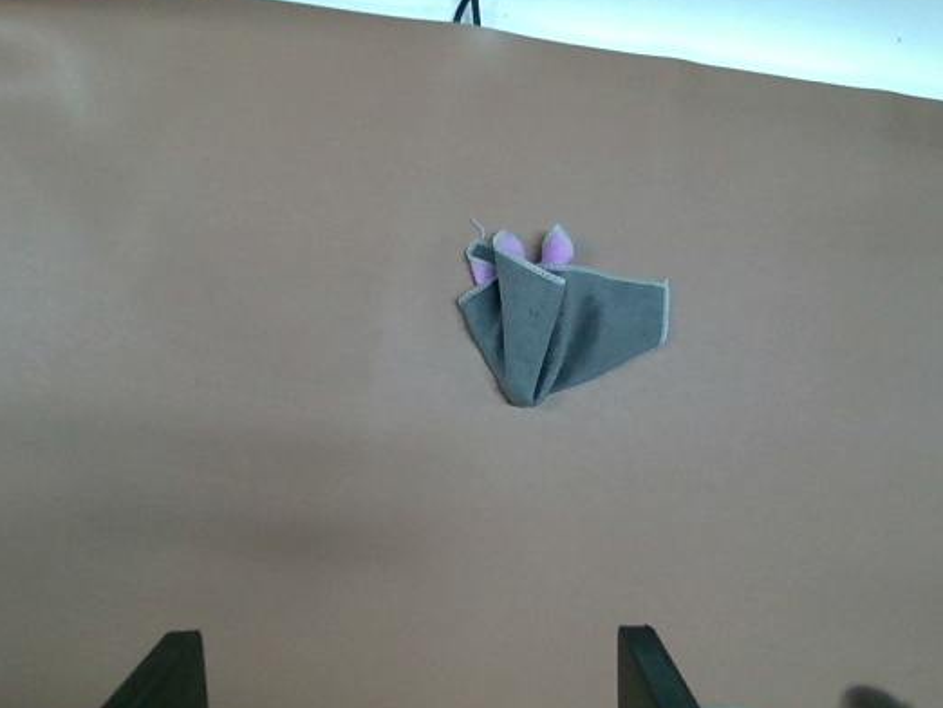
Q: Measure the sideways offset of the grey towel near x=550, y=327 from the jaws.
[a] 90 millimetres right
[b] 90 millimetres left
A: a
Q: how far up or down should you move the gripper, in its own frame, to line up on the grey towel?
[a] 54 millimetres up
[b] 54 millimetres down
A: a
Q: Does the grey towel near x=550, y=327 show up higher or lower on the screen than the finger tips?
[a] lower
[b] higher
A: b
